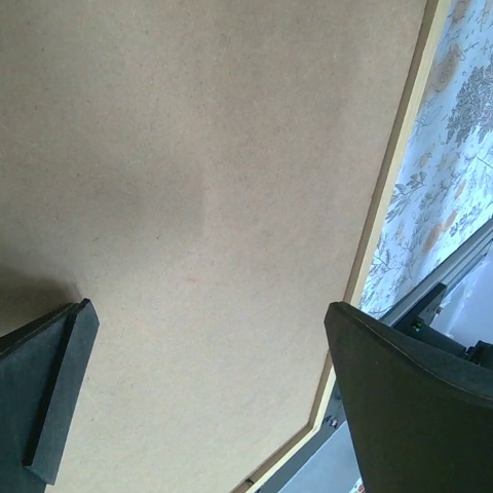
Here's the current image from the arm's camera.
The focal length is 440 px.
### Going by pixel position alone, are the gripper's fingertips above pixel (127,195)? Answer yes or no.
No.

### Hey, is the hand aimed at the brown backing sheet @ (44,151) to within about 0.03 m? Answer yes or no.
No.

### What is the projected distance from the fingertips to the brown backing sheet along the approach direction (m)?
0.014 m.

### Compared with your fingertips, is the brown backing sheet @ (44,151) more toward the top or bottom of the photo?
Top.

